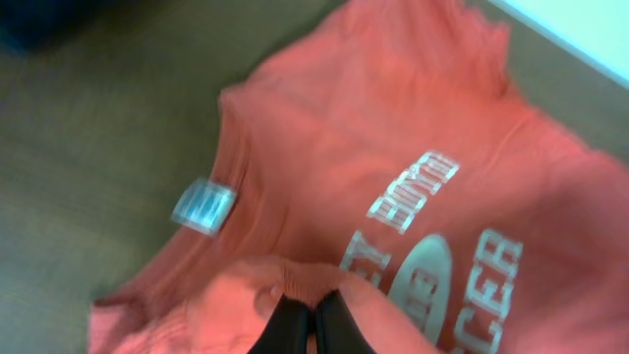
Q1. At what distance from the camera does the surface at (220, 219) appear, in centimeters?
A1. 25.3 centimeters from the camera.

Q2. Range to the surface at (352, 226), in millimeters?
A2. I'd say 282 millimeters.

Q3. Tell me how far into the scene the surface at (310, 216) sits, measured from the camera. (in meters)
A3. Close to 0.273 meters.

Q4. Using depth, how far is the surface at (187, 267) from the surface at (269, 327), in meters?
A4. Around 0.203 meters.

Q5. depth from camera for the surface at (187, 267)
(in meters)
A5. Roughly 0.242 meters.

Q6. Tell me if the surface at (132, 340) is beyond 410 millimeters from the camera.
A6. Nope.

